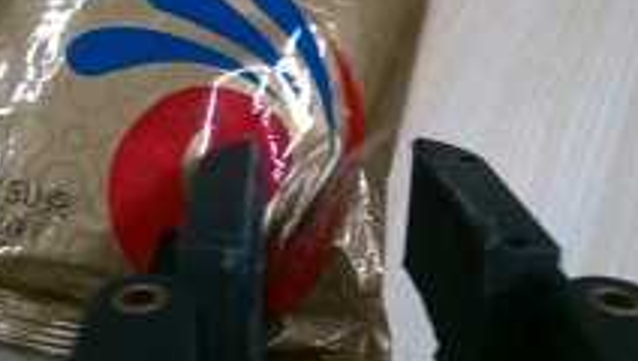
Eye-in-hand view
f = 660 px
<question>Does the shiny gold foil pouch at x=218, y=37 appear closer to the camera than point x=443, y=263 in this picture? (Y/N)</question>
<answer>N</answer>
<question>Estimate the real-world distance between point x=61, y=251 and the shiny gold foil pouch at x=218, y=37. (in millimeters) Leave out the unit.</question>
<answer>44</answer>
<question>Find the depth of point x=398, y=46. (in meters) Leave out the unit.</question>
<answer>0.130</answer>
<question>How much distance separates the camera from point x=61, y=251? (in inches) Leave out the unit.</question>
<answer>4.0</answer>
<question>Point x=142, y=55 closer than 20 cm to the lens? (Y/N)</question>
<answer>Y</answer>
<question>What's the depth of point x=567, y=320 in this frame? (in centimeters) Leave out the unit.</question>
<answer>6.8</answer>
